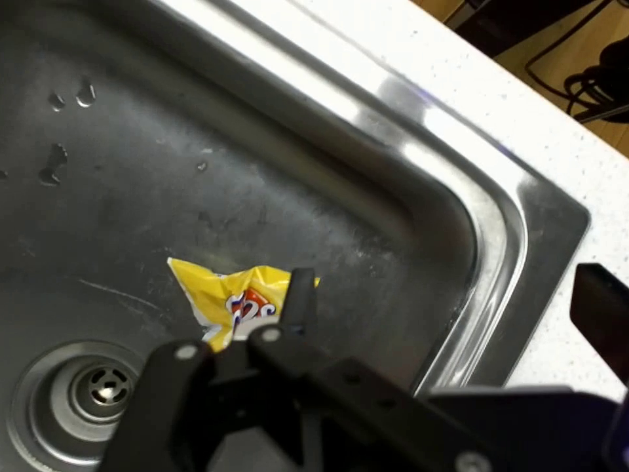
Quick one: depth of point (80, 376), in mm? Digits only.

406

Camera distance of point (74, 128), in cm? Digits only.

38

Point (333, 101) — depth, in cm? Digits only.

29

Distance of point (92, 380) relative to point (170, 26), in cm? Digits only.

28

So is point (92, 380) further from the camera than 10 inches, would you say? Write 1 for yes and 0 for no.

1

